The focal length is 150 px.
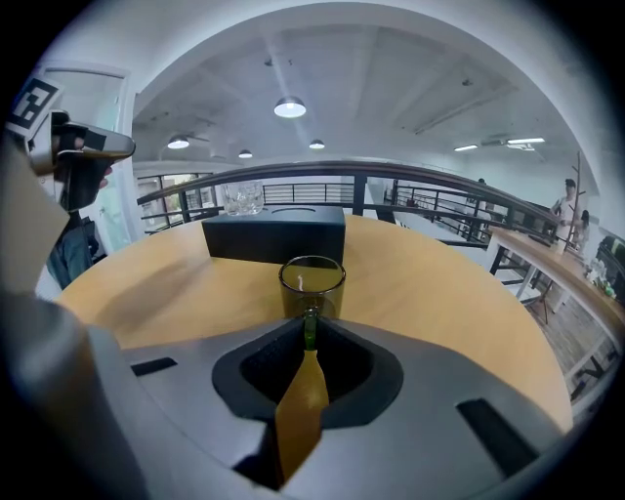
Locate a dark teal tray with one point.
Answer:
(275, 239)

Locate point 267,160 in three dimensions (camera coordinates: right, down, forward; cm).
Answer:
(-188.9, -362.6, 553.0)

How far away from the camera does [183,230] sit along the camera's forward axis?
421mm

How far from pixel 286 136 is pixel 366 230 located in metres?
5.934

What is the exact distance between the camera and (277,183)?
19.912 feet

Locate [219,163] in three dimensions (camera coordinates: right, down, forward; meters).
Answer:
(-3.729, -3.358, 4.888)

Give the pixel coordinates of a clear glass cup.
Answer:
[245, 198]

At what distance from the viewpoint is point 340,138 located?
178.96 inches

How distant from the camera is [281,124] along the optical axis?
4.188m

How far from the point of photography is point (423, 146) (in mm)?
4143

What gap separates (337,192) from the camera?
19.270ft

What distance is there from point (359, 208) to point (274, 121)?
17.547ft

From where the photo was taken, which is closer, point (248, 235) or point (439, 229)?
point (248, 235)

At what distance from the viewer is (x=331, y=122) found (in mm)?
4110

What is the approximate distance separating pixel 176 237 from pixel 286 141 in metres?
5.937

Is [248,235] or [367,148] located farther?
[367,148]

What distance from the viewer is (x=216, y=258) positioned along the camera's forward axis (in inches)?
9.50

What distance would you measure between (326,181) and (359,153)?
1.689 m
